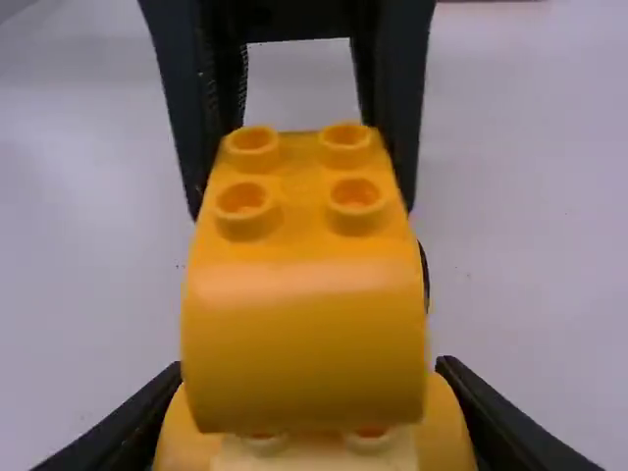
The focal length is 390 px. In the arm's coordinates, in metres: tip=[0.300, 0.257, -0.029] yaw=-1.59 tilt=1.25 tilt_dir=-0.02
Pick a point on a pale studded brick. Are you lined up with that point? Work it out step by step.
Pale studded brick: at (314, 457)
Spot straight below the gripper: (317, 381)
Offset right in the picture ~ -0.001 m
Offset up in the picture ~ -0.025 m
Picture right, in the arm's axes = (cos(yaw), sin(yaw)) = (cos(-1.59), sin(-1.59)) = (-0.019, -1.000)
Picture up, in the arm's axes = (-sin(yaw), cos(yaw)) = (1.000, -0.019)
Move = offset right * picture right + offset up * picture up = -0.001 * (-0.019, -1.000) + (-0.025) * (1.000, -0.019) = (-0.025, 0.001) m
Target = tip + move = (0.300, 0.257) + (-0.025, 0.001) = (0.275, 0.258) m
Length of the move = sqrt((-0.025)**2 + 0.001**2) = 0.025 m
Lined up (within 0.02 m)? 0.025 >= 0.02, so no
